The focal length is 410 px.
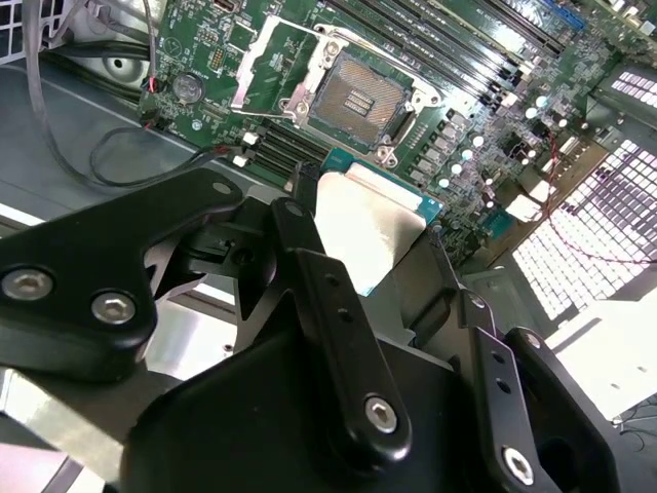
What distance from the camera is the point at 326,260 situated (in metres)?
0.10

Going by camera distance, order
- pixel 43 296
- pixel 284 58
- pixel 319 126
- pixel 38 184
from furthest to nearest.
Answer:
pixel 319 126, pixel 284 58, pixel 38 184, pixel 43 296

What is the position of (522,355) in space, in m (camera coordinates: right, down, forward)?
(0.053, 0.030, 0.109)

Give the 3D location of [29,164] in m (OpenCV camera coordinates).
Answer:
(-0.163, -0.043, 0.219)

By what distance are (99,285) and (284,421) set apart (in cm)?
3.7

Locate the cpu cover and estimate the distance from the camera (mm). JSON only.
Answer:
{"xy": [249, 62], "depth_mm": 233}

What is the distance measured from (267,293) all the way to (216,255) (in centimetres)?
1.9

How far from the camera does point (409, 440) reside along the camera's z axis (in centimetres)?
6.3

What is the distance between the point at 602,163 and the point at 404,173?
13.9 cm

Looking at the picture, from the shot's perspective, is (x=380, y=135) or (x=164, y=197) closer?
(x=164, y=197)

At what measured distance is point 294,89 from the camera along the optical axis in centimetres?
29.4

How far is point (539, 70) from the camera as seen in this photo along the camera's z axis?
0.921 feet

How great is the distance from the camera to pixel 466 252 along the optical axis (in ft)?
1.20

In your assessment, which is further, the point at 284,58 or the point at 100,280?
the point at 284,58

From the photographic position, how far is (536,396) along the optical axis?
101mm

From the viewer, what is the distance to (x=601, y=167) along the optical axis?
282mm

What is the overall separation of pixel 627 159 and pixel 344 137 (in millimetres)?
193

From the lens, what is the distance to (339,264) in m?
0.10
